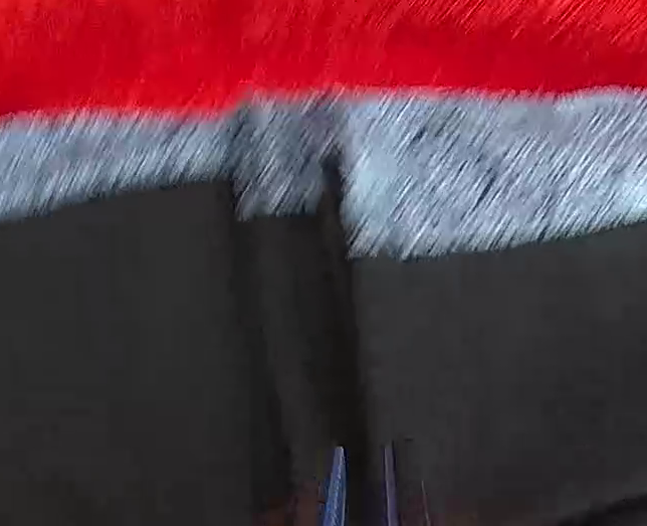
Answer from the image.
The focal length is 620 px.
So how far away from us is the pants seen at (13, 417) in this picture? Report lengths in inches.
6.3 inches
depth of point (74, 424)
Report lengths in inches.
6.3 inches
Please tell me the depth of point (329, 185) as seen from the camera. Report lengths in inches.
7.5 inches
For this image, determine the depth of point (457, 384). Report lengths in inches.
6.6 inches
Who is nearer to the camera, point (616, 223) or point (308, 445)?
point (308, 445)
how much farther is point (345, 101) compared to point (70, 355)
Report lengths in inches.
1.2 inches
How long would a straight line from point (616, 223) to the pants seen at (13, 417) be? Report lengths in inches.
7.9 inches
